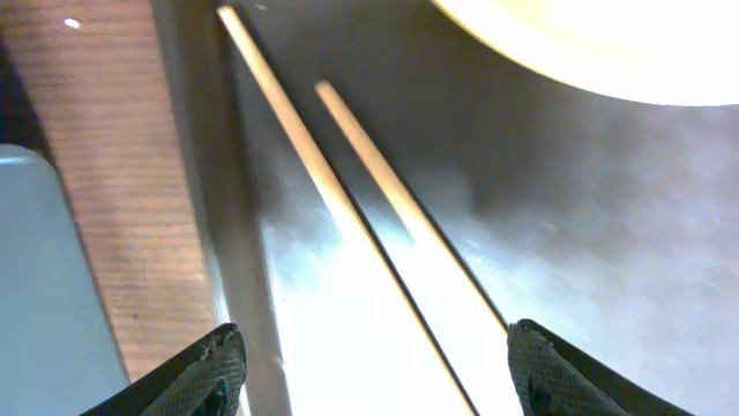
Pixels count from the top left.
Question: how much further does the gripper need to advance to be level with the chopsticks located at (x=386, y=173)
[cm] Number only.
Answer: 4.6

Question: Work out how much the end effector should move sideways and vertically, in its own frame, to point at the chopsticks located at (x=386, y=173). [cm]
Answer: right by 0.5, then up by 2.8

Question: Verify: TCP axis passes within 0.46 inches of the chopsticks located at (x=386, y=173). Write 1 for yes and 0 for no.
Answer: 0

